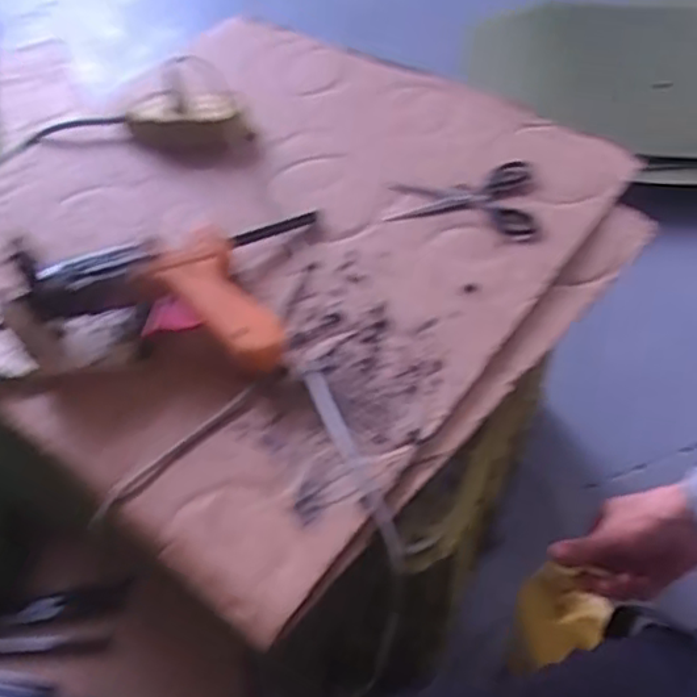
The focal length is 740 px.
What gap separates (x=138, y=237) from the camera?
727 millimetres

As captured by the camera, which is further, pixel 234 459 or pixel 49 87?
pixel 49 87

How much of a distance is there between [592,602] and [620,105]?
1.07m

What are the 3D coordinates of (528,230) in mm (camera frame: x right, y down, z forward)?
(163, -107, 670)

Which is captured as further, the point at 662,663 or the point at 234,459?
the point at 234,459

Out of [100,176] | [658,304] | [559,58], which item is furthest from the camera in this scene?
[559,58]

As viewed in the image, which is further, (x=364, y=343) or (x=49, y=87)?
(x=49, y=87)

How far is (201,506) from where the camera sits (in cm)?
52.9

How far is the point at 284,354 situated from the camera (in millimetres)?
600

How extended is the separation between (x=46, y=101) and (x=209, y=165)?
842 mm

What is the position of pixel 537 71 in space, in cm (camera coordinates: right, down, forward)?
(35.0, -51.3, 137.1)

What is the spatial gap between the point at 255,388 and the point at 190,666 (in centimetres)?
37.0

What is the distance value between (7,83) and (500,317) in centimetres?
125.2

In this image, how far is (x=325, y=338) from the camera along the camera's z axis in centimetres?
61.0

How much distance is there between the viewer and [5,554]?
826 millimetres

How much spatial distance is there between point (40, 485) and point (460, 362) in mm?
514

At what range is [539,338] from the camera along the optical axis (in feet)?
2.00

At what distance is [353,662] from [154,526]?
27.8 cm

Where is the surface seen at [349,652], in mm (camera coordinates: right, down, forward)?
(1, 285, 693)

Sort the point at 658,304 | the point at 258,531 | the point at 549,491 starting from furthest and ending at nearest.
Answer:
the point at 658,304
the point at 549,491
the point at 258,531

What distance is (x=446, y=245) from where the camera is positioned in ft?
2.17

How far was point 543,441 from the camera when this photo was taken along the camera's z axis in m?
0.90

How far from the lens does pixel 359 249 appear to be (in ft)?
2.18
